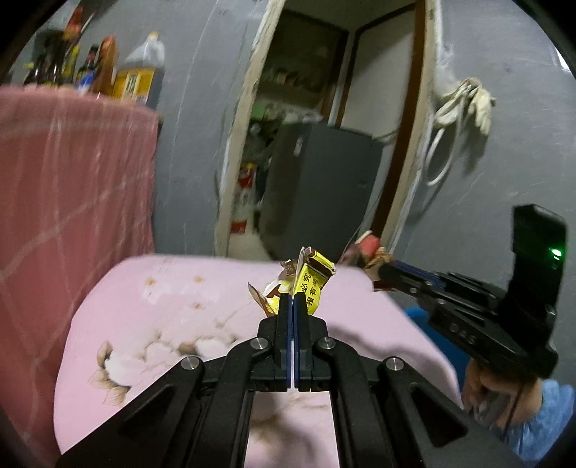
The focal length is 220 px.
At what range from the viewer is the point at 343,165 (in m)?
1.10

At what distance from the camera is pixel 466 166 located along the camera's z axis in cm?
64.4

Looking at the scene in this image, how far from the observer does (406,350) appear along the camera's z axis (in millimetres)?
236

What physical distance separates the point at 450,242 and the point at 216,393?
0.97 meters

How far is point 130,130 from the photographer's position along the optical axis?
0.922 ft

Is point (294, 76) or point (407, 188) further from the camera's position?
point (294, 76)

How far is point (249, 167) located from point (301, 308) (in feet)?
5.24

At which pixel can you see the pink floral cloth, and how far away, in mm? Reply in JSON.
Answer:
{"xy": [162, 324], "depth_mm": 199}

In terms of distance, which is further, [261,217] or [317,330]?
[261,217]

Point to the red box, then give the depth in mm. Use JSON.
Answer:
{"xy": [365, 248], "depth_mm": 183}

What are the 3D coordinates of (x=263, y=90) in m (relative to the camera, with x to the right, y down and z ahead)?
(-0.221, -1.288, 1.544)

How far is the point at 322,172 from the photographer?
3.539 ft

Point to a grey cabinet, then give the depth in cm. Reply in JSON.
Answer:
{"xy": [317, 184], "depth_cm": 110.0}

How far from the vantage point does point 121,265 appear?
261 millimetres

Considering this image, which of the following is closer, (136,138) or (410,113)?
(136,138)

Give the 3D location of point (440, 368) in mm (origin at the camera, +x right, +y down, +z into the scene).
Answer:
(202, 168, 208)

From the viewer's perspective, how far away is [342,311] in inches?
11.63

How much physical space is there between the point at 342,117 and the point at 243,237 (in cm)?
130.1

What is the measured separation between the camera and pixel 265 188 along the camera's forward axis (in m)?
1.65

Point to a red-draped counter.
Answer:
(72, 173)

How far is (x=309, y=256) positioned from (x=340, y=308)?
196mm
